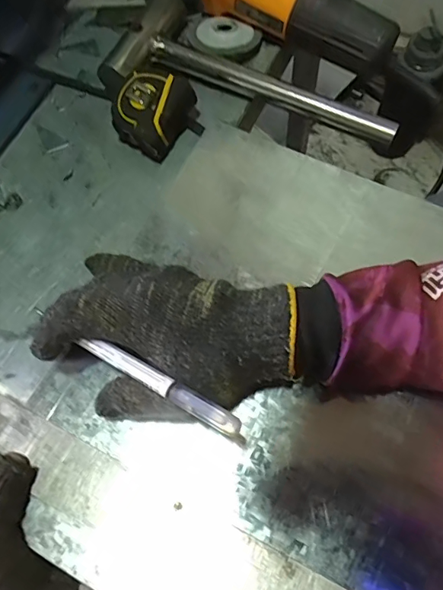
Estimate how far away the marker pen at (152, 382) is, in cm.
27.6
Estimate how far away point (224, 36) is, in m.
0.496
